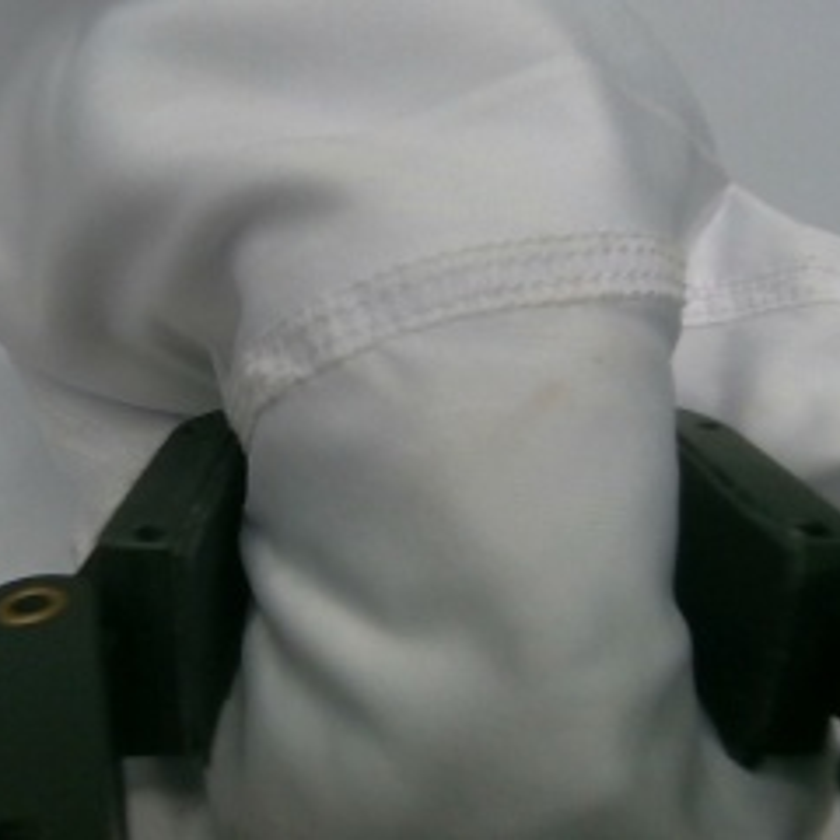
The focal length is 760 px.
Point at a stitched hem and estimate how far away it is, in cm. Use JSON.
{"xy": [579, 267], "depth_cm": 6.2}
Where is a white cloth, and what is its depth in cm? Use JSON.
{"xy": [369, 222], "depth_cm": 6.3}
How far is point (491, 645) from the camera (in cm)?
6.1
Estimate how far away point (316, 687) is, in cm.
6.5
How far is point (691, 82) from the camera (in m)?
0.204
